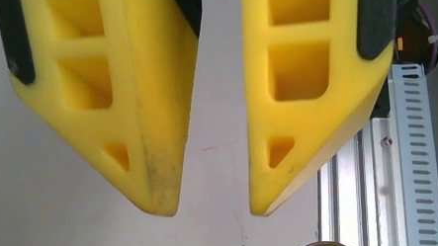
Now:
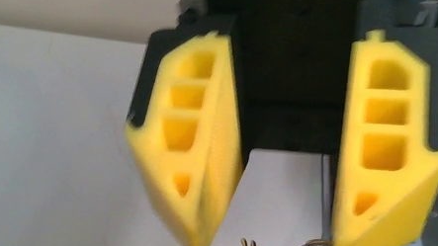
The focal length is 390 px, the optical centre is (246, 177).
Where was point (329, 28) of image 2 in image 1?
out of view
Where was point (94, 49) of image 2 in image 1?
out of view
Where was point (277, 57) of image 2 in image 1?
out of view
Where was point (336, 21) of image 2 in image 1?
out of view
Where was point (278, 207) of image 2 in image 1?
hidden
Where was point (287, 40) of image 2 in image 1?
out of view
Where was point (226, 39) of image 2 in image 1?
out of view
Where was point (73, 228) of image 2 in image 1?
hidden
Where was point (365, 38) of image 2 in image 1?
out of view
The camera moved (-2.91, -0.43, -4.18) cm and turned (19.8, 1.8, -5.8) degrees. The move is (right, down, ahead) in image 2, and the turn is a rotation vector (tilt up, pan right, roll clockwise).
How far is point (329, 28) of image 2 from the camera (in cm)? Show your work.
Match in image 1: out of view, so can't triangulate
Depth by eye ≈ 12.9 cm
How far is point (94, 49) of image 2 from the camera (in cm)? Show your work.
Match in image 1: out of view, so can't triangulate
Depth by eye ≈ 70.2 cm
